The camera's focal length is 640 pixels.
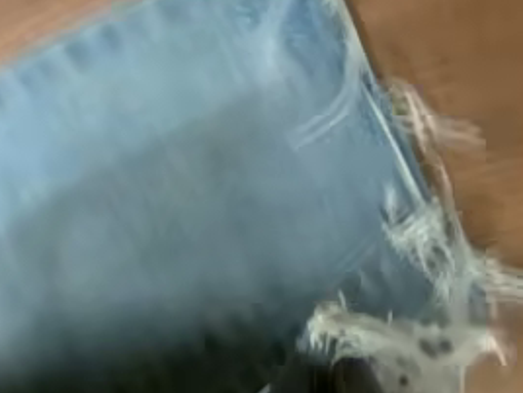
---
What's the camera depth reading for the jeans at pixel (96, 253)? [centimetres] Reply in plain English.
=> Measured from the camera, the jeans at pixel (96, 253) are 23.8 cm away.
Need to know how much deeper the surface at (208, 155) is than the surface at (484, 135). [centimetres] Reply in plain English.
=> Along the optical axis, the surface at (208, 155) is offset behind the surface at (484, 135) by 4.1 cm.
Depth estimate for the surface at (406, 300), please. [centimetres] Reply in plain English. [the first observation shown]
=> Looking through the camera, the surface at (406, 300) is about 18.6 cm away.
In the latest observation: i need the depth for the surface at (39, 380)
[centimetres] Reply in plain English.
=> As far as I can tell, the surface at (39, 380) is 26.2 cm from the camera.
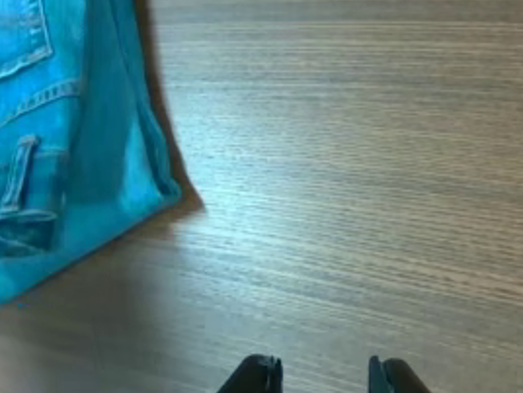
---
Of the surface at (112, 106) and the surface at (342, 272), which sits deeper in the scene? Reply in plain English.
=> Between the surface at (112, 106) and the surface at (342, 272), the object deeper in the scene is the surface at (112, 106).
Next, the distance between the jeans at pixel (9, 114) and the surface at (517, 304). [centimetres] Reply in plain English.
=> distance from the jeans at pixel (9, 114) to the surface at (517, 304) is roughly 33.0 cm
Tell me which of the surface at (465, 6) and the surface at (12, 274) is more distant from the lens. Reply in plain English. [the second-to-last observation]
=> Between the surface at (465, 6) and the surface at (12, 274), the one lying at greater depth is the surface at (12, 274).
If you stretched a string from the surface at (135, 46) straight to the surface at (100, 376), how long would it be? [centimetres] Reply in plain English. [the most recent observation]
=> The segment joining the surface at (135, 46) and the surface at (100, 376) has a length of 22.2 cm.
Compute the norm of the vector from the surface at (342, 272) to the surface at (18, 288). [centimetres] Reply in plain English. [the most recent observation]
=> A string stretched from the surface at (342, 272) to the surface at (18, 288) would measure 23.5 cm.
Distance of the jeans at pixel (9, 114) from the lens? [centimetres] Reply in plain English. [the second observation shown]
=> The jeans at pixel (9, 114) are at a depth of 42.3 cm.
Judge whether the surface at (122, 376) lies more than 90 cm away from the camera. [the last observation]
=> No
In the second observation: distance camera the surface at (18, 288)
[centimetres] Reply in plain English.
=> From where the picture was taken, the surface at (18, 288) is about 45.7 cm away.
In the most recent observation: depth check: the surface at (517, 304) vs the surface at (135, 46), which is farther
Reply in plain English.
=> For the surface at (517, 304) versus the surface at (135, 46), the deeper object is the surface at (135, 46).
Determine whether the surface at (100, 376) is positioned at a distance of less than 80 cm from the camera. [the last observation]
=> Yes
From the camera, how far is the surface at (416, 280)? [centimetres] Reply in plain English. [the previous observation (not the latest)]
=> The depth of the surface at (416, 280) is 18.3 cm.
